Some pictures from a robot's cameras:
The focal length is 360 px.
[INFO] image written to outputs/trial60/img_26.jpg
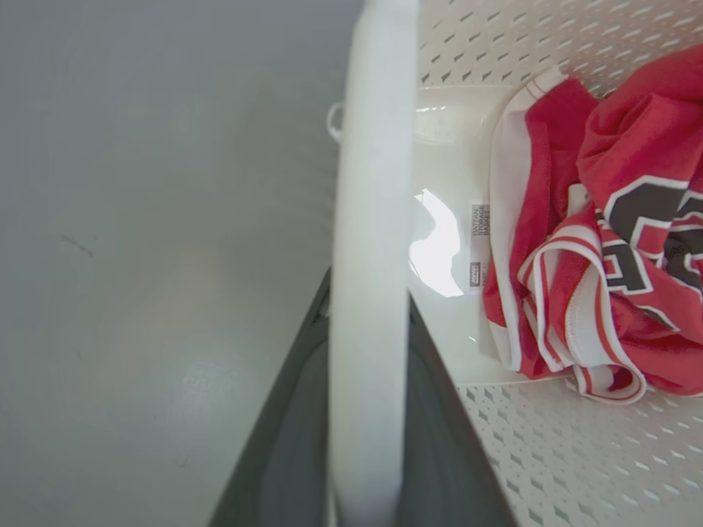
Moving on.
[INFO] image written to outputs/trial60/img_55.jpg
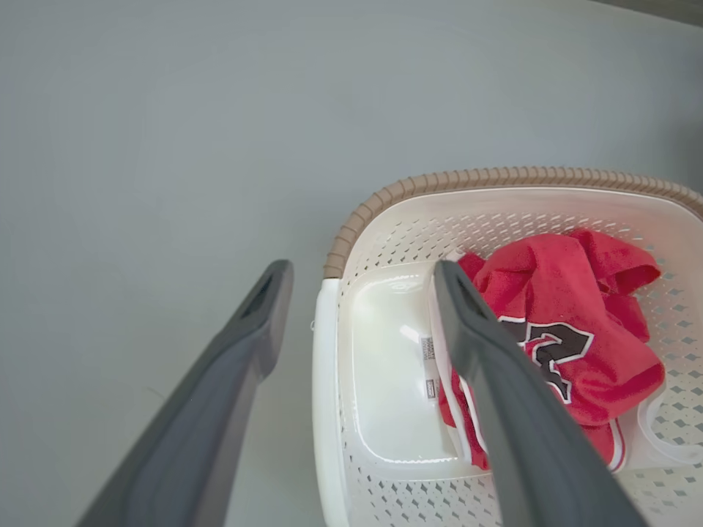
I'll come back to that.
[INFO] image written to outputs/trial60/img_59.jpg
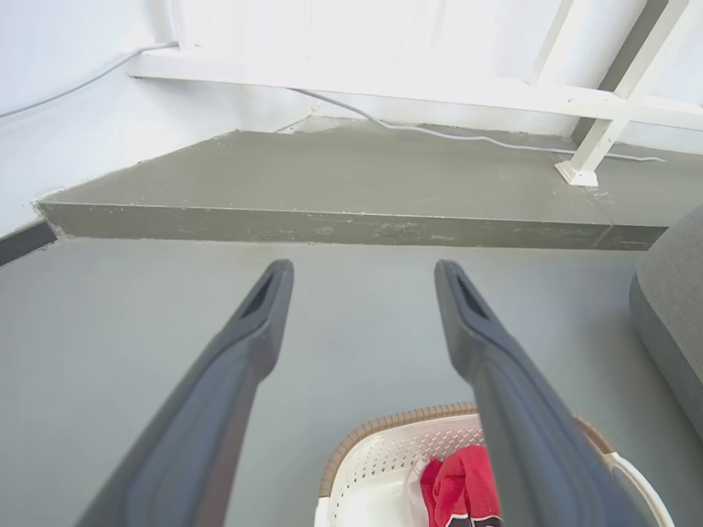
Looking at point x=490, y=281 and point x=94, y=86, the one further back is point x=490, y=281.
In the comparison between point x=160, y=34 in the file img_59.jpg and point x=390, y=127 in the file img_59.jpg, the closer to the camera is point x=160, y=34 in the file img_59.jpg.
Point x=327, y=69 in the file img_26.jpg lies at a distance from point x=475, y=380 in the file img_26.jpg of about 200 mm.
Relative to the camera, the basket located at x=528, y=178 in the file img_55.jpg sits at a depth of 219 mm.
